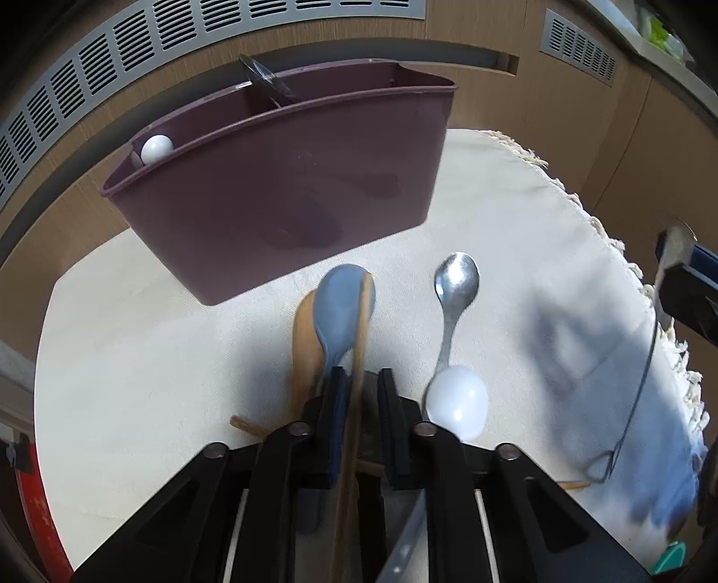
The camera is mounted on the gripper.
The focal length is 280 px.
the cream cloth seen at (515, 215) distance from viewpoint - 0.197 m
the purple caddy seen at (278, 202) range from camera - 0.122 m
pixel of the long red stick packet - not in frame
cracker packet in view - no
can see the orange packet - no
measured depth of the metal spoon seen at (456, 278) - 0.168 m
